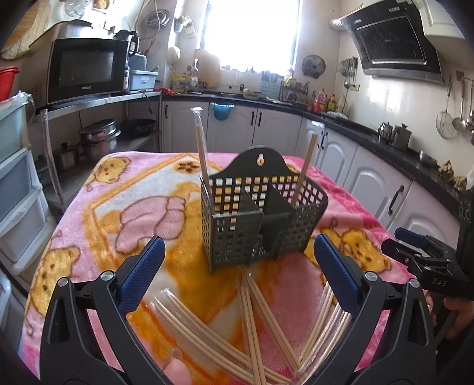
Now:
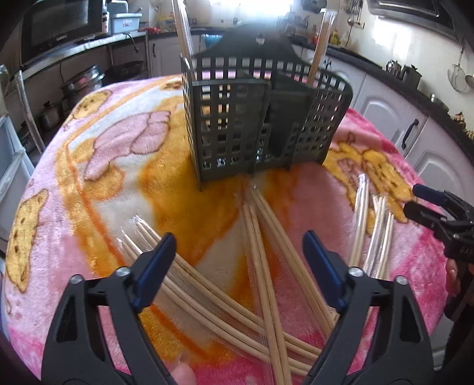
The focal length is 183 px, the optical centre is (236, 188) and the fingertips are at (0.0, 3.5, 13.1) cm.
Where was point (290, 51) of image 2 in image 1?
[282, 166]
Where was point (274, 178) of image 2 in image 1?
[264, 267]
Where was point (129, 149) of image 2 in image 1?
[153, 232]
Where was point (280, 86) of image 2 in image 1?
[272, 203]
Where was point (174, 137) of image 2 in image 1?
[189, 227]
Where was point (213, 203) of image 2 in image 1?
[220, 284]
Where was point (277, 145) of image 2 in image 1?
[268, 243]
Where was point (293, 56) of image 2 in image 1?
[284, 170]
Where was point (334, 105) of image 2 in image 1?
[312, 214]
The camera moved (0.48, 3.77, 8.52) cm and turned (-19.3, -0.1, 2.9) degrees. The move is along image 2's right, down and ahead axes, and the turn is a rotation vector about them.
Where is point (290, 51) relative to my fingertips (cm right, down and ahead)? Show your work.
In image 1: (282, 166)
Lens distortion: too large to triangulate
Depth ~ 16.7 cm
Right of the camera ~ 6.5 cm
Down from the camera ~ -16.6 cm
Offset = (right, down, depth) - fingertips = (6.5, -16.6, 16.7) - (0.0, 3.5, 13.1) = (6.5, -20.1, 3.6) cm
Would closing now pinch that exact spot? no
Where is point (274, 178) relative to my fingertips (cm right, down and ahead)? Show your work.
In image 1: (264, 267)
Lens distortion: too large to triangulate
Depth ~ 20.4 cm
Right of the camera = (x - centre x) * depth / focal length = (274 - 236) * 20.4 / 183 = 4.2 cm
Down from the camera = (y - centre y) * depth / focal length = (178 - 188) * 20.4 / 183 = -1.1 cm
Offset = (right, down, depth) - fingertips = (4.2, -1.1, 20.4) - (0.0, 3.5, 13.1) = (4.2, -4.6, 7.3) cm
Would closing now pinch that exact spot? no
